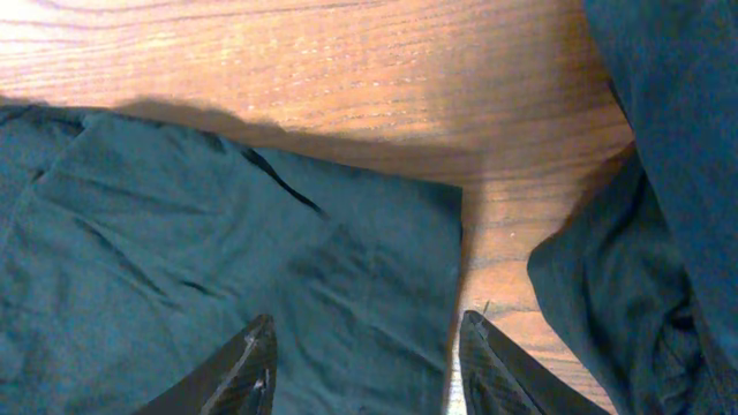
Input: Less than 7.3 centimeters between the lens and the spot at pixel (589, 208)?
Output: no
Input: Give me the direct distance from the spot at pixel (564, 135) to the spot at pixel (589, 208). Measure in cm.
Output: 3.8 centimeters
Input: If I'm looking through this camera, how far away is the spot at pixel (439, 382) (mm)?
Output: 192 millimeters
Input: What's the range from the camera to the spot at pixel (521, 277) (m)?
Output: 0.188 meters
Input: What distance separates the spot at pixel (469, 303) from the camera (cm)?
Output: 19.5 centimeters
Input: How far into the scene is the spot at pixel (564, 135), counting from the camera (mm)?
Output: 184 millimeters
